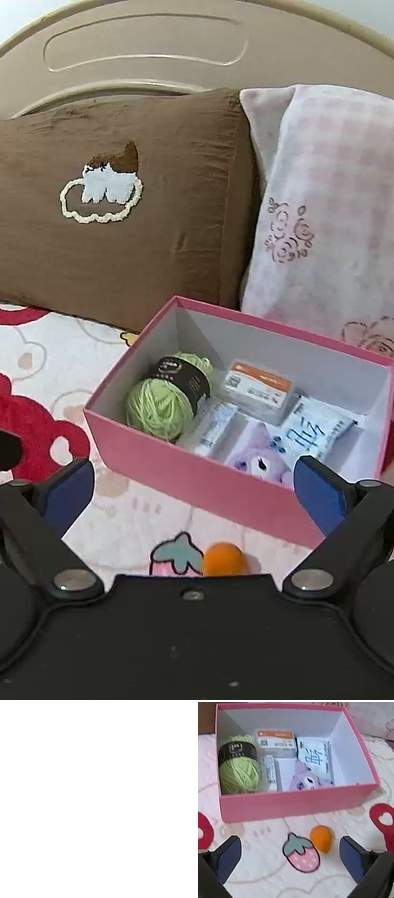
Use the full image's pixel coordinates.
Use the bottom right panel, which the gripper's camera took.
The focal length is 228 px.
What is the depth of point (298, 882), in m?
0.403
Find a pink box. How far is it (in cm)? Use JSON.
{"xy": [301, 802], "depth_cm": 40.0}
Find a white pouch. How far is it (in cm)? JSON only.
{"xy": [314, 757], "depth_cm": 51.0}
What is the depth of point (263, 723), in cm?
47.0
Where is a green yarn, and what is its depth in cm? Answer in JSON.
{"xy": [238, 770], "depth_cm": 39.0}
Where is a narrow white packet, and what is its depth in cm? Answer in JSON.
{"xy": [269, 771], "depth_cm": 46.4}
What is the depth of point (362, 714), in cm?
52.2
